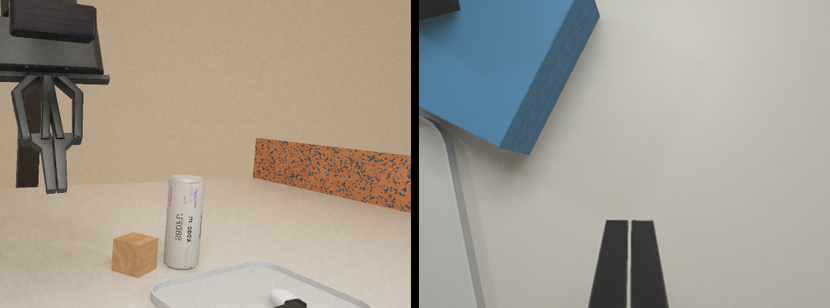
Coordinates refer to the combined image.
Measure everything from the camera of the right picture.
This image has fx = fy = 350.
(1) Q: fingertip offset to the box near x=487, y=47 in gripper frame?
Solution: left 93 millimetres / up 40 millimetres / forward 144 millimetres
